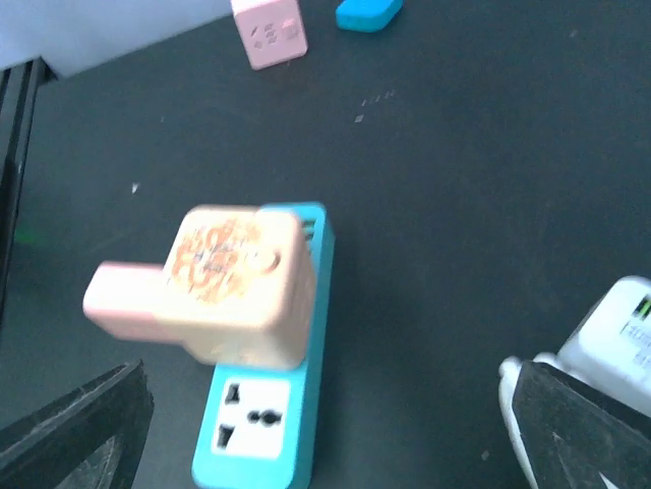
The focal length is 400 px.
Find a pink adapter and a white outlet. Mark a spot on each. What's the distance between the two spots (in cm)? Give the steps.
Pink adapter: at (270, 24), depth ≈ 37.4 cm
White outlet: at (249, 428), depth ≈ 18.6 cm
Difference in the image plane ≈ 29.6 cm
Depth difference = 37.4 - 18.6 = 18.8 cm
Distance = sqrt(difference in the image plane^2 + depth difference^2) = sqrt(29.6^2 + 18.8^2) = 35.1 cm
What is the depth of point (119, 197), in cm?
33.6
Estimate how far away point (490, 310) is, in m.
0.223
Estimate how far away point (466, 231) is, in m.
0.254
